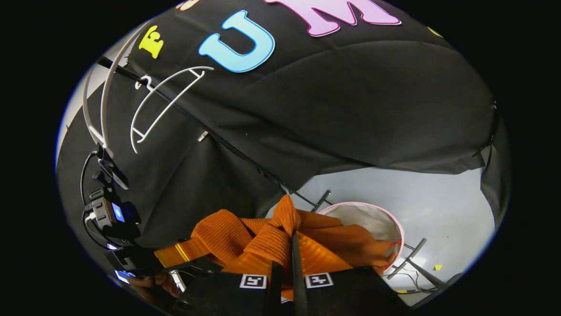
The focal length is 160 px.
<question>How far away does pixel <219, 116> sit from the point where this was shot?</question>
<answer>approx. 0.802 meters</answer>
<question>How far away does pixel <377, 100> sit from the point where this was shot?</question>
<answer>approx. 0.449 meters</answer>
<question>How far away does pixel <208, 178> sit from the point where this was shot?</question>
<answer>approx. 0.942 meters</answer>
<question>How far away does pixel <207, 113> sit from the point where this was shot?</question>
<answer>approx. 0.780 meters</answer>
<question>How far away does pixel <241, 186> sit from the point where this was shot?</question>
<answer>approx. 1.165 meters</answer>
